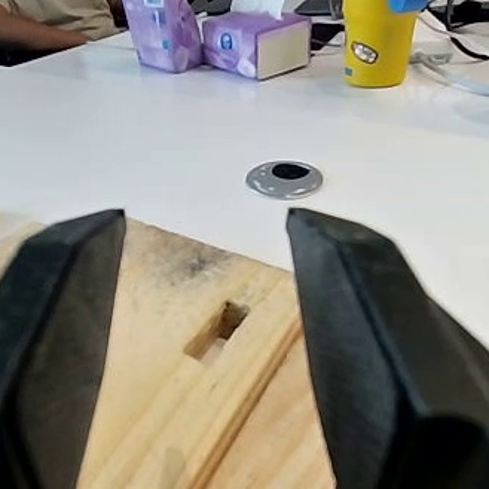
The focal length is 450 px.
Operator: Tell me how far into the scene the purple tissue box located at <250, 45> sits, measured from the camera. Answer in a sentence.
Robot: Along the camera's viewing axis, the purple tissue box located at <250, 45> is 55.9 cm out.
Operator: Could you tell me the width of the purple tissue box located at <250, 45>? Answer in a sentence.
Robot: Measured across, the purple tissue box located at <250, 45> comes to 8.3 cm.
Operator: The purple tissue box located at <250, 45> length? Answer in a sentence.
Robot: Measured along its longest side, the purple tissue box located at <250, 45> is about 14.3 cm.
